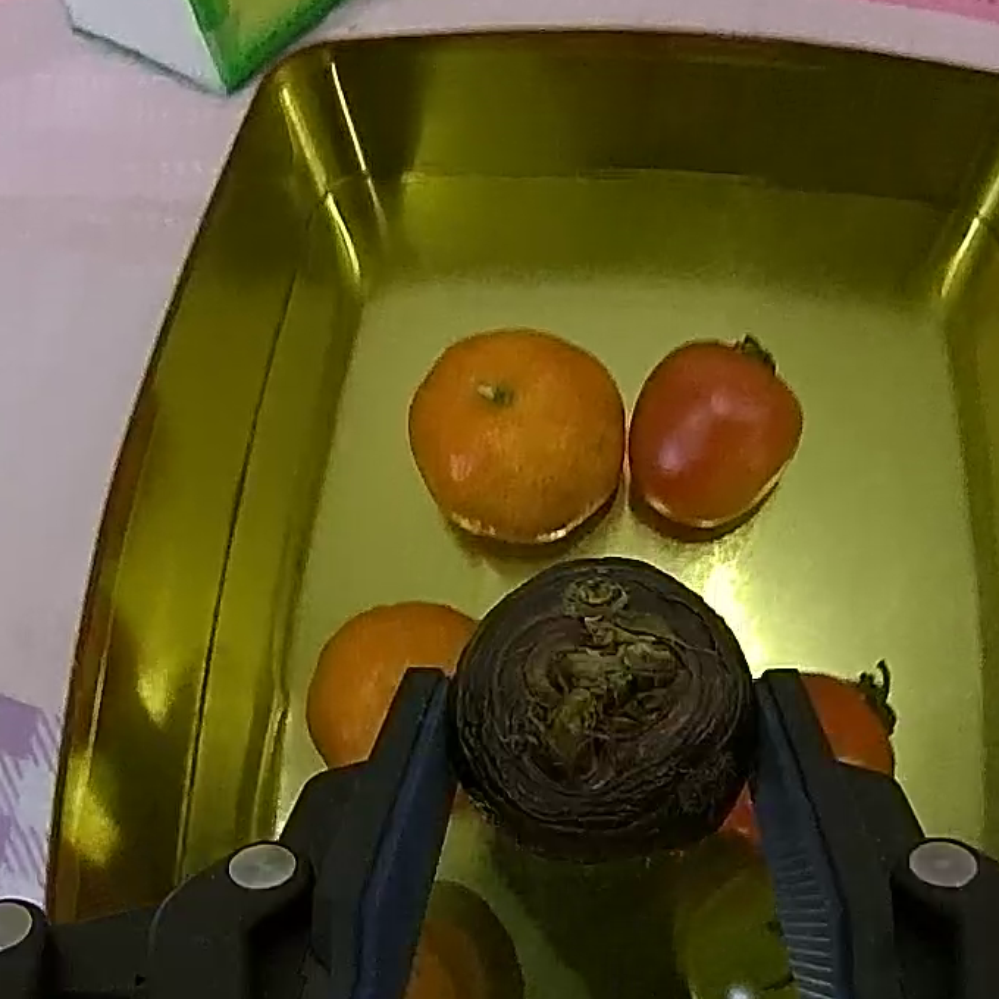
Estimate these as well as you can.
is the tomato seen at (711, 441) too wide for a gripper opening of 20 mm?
Yes
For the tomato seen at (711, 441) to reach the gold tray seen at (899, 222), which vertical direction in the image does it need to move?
Up
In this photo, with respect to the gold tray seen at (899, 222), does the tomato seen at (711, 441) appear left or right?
Left
